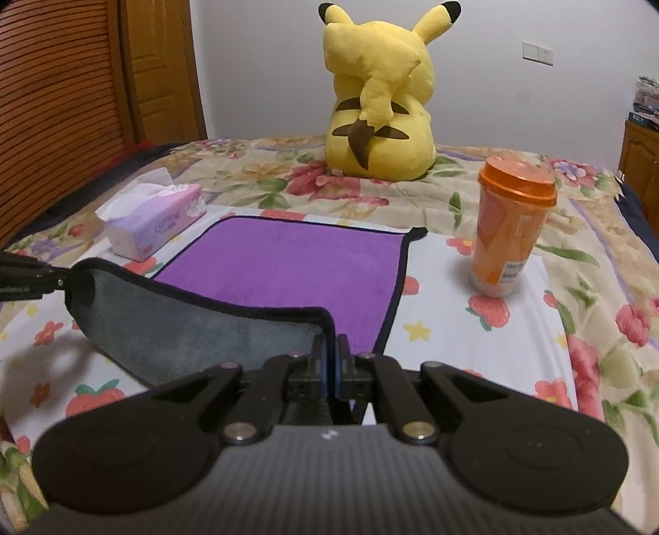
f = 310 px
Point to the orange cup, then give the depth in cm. <510, 234>, 24.7 cm
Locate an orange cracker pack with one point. not in the image
